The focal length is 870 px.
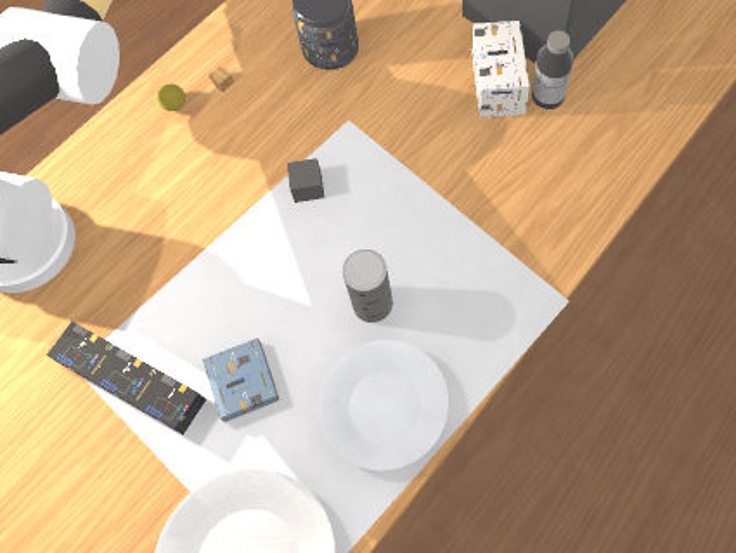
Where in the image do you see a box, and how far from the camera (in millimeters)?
(499, 68), 1195 millimeters

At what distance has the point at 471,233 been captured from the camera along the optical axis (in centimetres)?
119.5

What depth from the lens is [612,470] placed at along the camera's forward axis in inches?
67.63

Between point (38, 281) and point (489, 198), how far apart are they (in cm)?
61.2

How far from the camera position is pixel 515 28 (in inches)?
47.91

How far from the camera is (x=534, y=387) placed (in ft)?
5.868

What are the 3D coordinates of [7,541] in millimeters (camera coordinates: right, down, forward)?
(-419, 308, 1110)

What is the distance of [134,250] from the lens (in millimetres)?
1229

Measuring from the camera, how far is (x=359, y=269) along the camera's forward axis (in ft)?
3.433

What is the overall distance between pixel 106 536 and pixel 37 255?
0.370m

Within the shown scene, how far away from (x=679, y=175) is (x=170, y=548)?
1.381m

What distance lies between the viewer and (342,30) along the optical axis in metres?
1.223

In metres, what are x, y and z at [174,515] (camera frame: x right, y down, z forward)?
(-0.223, 0.277, 1.077)

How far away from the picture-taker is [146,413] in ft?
3.677
